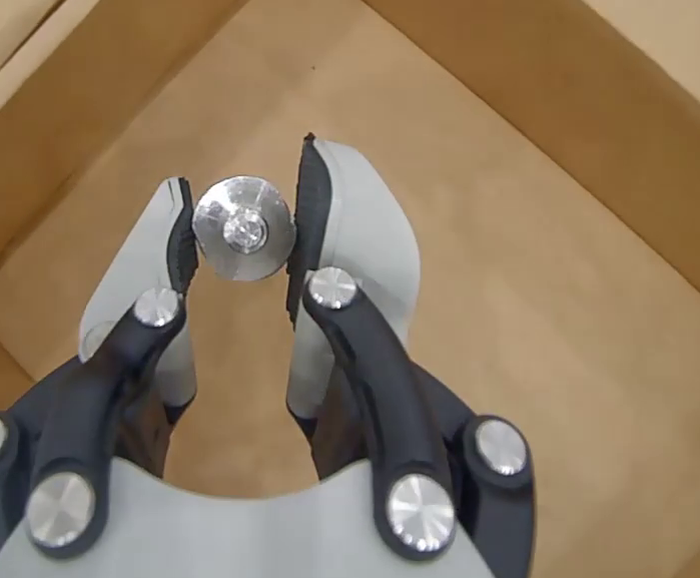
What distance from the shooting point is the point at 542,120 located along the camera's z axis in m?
0.17

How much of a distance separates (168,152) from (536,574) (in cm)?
21.2

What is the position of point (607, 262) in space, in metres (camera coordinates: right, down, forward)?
(0.096, -0.011, 0.199)

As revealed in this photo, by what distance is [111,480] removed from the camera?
0.06 meters

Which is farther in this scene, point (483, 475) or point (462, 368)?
point (462, 368)

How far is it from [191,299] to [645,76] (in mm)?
163

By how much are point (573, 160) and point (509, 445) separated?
0.449 feet

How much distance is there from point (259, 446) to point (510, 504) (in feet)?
0.44

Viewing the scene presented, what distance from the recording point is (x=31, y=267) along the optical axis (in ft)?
0.57

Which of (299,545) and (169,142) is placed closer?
(299,545)

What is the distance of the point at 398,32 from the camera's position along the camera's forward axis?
0.18 m

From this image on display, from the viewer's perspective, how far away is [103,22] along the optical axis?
0.12 m

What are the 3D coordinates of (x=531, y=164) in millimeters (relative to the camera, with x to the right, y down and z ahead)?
(69, -48, 191)

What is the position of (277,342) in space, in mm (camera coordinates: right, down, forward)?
(-29, 20, 189)

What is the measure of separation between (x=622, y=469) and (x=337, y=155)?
17.1cm

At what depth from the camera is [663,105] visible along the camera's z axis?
0.14m

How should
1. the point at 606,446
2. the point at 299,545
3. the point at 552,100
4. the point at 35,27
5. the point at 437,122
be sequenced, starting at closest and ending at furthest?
the point at 299,545, the point at 35,27, the point at 552,100, the point at 437,122, the point at 606,446

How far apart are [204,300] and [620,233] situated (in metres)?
0.16

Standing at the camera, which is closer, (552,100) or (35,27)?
(35,27)

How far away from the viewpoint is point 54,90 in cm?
12.3

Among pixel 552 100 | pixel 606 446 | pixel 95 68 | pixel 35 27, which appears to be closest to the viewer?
pixel 35 27

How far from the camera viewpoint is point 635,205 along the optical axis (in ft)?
0.60

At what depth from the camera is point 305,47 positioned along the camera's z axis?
17.5 centimetres
